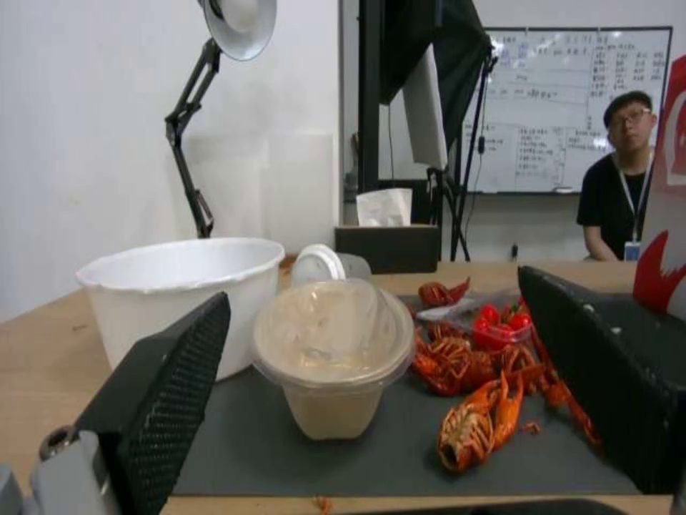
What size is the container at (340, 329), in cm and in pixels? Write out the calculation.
True span: about 14.7 cm
Opposite edges: (289, 406), (371, 285)
Apparent span = sqrt((371 - 289)^2 + (406 - 285)^2) = 146 px
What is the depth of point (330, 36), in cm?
78.8
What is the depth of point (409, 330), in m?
0.30
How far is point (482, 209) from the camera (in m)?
2.85
